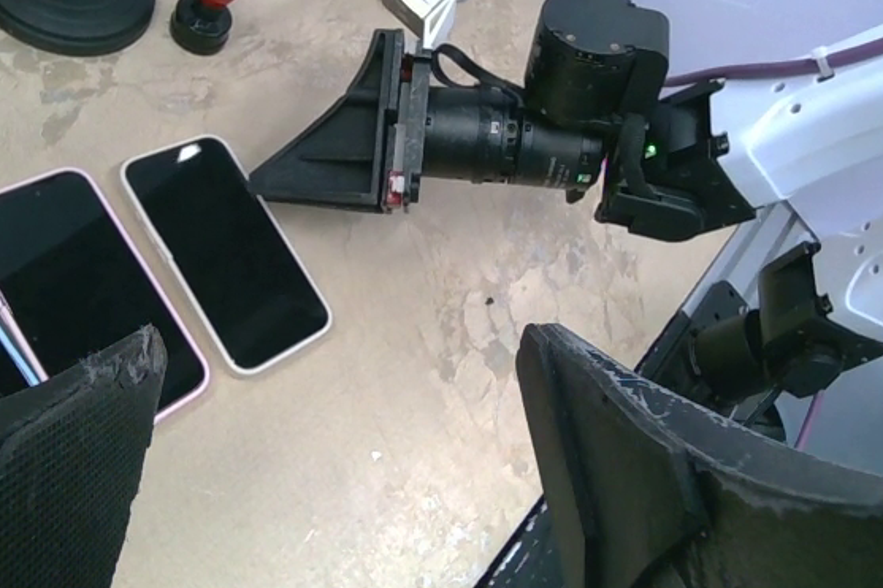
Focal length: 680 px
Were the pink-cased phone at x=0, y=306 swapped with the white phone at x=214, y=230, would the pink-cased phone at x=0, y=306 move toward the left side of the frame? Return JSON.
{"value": "no"}
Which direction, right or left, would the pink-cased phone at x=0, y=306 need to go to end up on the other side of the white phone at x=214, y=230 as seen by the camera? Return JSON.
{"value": "right"}
